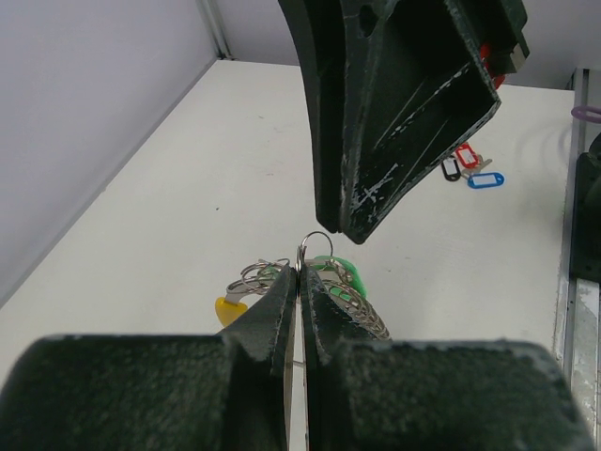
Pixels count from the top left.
depth of the spot at pixel [216, 172] (m) ... 0.63
nearest pick (the spot at pixel [93, 234], the spot at pixel [169, 138]) ... spot at pixel [93, 234]
estimated depth of the spot at pixel [377, 143] (m) ... 0.14
the spot at pixel [169, 138] to the spot at pixel [231, 250] dist (m) ... 0.31
the spot at pixel [231, 250] z-depth (m) ... 0.53
distance camera to the spot at pixel [447, 47] (m) ... 0.13
the spot at pixel [447, 47] to the spot at pixel [216, 172] dist (m) ... 0.53
